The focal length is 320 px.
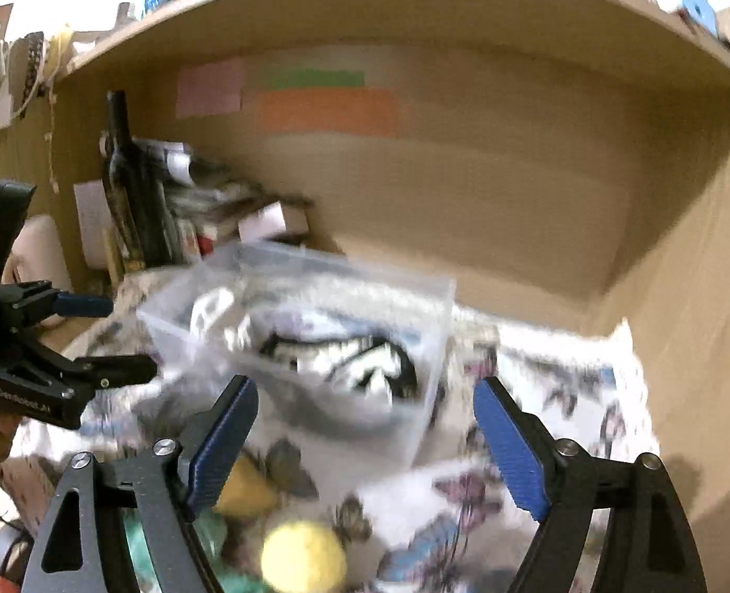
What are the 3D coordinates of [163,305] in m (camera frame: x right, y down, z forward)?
(-0.191, 0.008, 0.265)

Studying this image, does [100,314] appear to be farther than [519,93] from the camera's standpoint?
No

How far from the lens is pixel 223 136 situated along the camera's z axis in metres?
0.43

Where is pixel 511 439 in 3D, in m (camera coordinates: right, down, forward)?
(0.041, 0.040, 0.078)

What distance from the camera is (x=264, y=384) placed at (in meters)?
0.22

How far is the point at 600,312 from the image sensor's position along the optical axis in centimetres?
35.5

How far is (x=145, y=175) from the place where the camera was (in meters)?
0.32

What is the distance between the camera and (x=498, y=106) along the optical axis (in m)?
0.31

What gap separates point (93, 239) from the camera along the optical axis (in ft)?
1.23

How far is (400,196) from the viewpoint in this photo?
1.317 feet

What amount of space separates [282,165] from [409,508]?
1.434ft

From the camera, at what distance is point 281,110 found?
0.38m

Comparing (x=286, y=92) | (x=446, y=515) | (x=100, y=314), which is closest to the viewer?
(x=446, y=515)

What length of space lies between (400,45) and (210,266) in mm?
341

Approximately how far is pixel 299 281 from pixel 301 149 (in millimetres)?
185

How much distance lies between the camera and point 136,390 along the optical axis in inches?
9.56

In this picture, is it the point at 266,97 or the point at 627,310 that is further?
the point at 266,97

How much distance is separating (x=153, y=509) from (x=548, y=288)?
456 millimetres

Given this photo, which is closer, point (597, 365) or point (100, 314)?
point (100, 314)

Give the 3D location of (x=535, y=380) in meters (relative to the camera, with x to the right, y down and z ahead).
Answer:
(0.165, 0.080, 0.274)

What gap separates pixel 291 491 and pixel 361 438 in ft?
0.21

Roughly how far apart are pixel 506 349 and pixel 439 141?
25.3 centimetres

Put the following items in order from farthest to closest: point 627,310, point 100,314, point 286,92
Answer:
point 286,92 → point 627,310 → point 100,314
